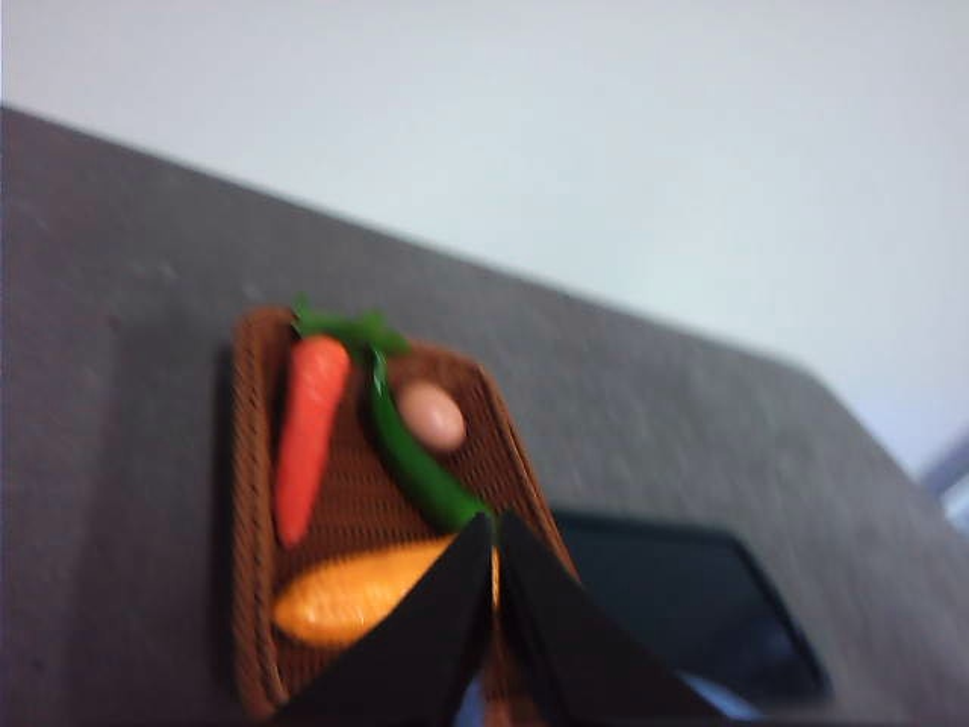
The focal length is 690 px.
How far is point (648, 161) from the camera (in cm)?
85.8
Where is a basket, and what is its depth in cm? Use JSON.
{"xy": [259, 502], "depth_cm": 34.3}
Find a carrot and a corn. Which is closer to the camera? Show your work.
Carrot: at (306, 432), depth ~ 41.9 cm
Corn: at (356, 595), depth ~ 33.8 cm
Comparison: 33.8 < 41.9
Closer to the camera: corn
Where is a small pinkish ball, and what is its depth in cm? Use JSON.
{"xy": [432, 414], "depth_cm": 49.7}
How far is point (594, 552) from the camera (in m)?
0.540
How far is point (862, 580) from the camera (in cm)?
72.3
